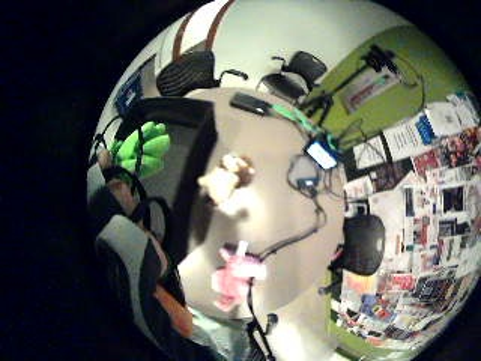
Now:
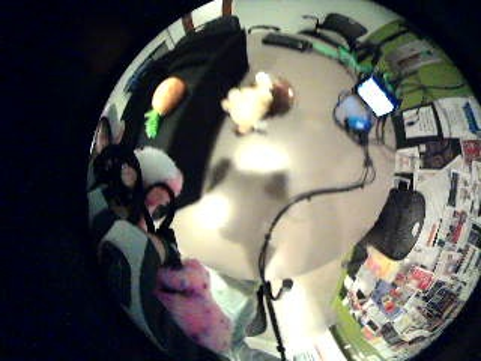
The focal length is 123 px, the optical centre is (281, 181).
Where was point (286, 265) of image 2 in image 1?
[267, 300]
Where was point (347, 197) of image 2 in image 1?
[306, 242]
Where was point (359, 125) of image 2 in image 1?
[309, 183]
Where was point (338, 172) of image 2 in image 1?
[295, 224]
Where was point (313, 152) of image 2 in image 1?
[272, 214]
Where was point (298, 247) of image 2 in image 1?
[273, 285]
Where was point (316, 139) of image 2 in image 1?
[274, 202]
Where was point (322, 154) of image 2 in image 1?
[280, 213]
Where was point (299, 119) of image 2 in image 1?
[260, 188]
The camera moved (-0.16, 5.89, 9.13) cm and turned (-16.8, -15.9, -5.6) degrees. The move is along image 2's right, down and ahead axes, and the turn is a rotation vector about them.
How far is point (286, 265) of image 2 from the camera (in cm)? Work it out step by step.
Match in image 1: (267, 300)
Lens distortion: too large to triangulate
Estimated depth ≈ 29.5 cm
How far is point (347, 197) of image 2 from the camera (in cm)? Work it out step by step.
Match in image 1: (306, 242)
Lens distortion: too large to triangulate
Estimated depth ≈ 29.9 cm
